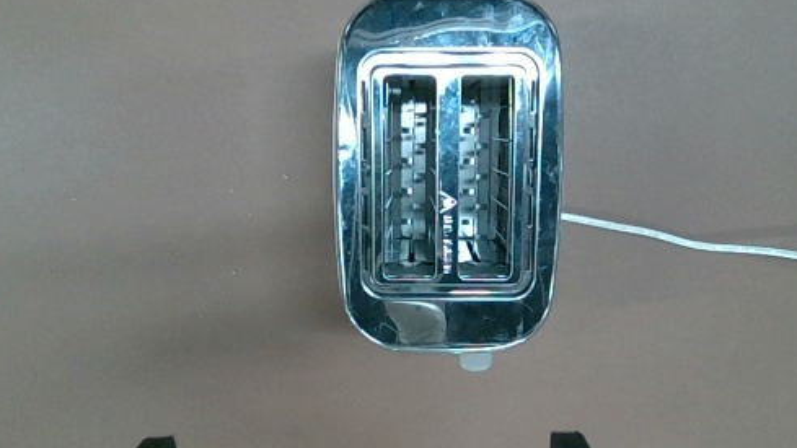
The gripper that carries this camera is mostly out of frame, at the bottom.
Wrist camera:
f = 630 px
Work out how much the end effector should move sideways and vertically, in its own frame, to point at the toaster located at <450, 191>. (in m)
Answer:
0.043 metres right, 0.045 metres up.
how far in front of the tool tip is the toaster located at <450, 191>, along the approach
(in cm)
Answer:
27.0 centimetres.
